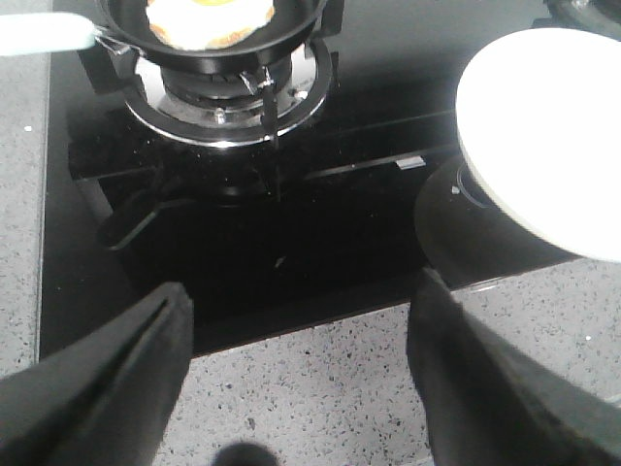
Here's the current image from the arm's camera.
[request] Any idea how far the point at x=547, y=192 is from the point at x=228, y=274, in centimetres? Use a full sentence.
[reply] A straight line from the point at x=547, y=192 to the point at x=228, y=274 would be 20.1 cm long.
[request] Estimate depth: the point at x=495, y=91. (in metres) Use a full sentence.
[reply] In this image, the depth of the point at x=495, y=91 is roughly 0.334 m.
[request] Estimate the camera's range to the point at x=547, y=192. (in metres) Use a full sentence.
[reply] From where the picture was taken, the point at x=547, y=192 is about 0.288 m away.
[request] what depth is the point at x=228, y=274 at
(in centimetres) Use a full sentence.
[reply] The camera sees the point at x=228, y=274 at a depth of 30.2 cm.
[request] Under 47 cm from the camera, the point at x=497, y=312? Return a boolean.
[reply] true
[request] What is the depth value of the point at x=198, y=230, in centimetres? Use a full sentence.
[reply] Measured from the camera, the point at x=198, y=230 is 32.0 cm away.
